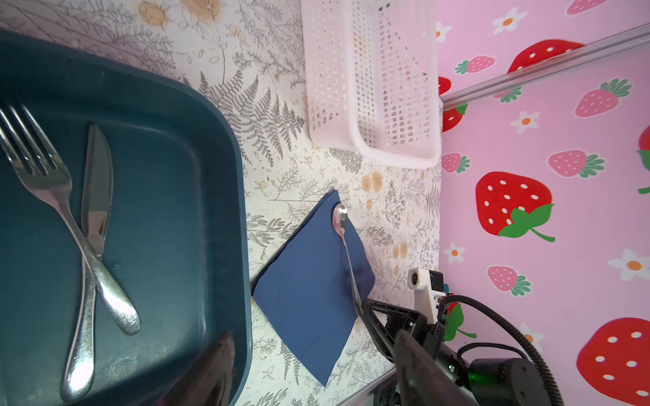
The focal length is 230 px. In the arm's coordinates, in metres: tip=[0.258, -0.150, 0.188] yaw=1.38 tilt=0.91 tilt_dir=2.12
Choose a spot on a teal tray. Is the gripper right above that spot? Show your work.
Teal tray: at (197, 175)
Going straight down, the gripper lands at: (188, 284)
Offset right in the image ≈ 0.000 m
Offset up in the image ≈ 0.098 m
Image right, in the arm's axes = (cos(yaw), sin(yaw)) = (cos(1.38), sin(1.38)) = (0.190, 0.982)
Image up, in the arm's axes = (-sin(yaw), cos(yaw)) = (-0.982, 0.190)
Move = offset right * image right + offset up * image up = 0.000 * (0.190, 0.982) + 0.098 * (-0.982, 0.190) = (-0.096, 0.019) m
New position = tip + move = (0.258, -0.150) + (-0.096, 0.019) = (0.162, -0.131) m
Distance to move = sqrt((-0.096)^2 + 0.019^2) = 0.098 m
Lined up (within 0.02 m)? 0.098 >= 0.02, so no
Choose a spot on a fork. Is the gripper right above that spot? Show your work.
Fork: at (52, 189)
Going straight down, the gripper lands at: (188, 284)
Offset right in the image ≈ -0.091 m
Offset up in the image ≈ 0.073 m
Image right, in the arm's axes = (cos(yaw), sin(yaw)) = (cos(1.38), sin(1.38)) = (0.190, 0.982)
Image up, in the arm's axes = (-sin(yaw), cos(yaw)) = (-0.982, 0.190)
Move = offset right * image right + offset up * image up = -0.091 * (0.190, 0.982) + 0.073 * (-0.982, 0.190) = (-0.089, -0.075) m
New position = tip + move = (0.258, -0.150) + (-0.089, -0.075) = (0.169, -0.225) m
Distance to move = sqrt((-0.089)^2 + (-0.075)^2) = 0.116 m
Lined up (within 0.02 m)? 0.116 >= 0.02, so no
